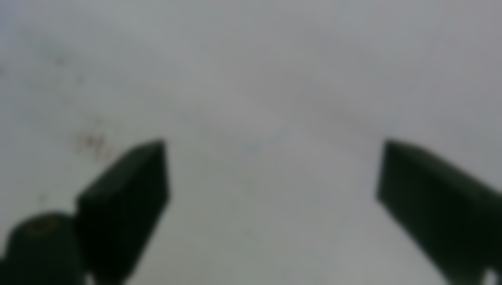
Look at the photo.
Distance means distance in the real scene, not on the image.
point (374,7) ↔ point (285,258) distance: 0.207 m.
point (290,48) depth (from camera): 0.226 m.
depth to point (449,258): 0.071 m.
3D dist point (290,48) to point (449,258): 0.187 m.
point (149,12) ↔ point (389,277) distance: 0.296 m.
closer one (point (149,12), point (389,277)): Point (389,277).
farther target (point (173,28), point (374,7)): Point (173,28).
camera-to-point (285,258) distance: 0.228 m.
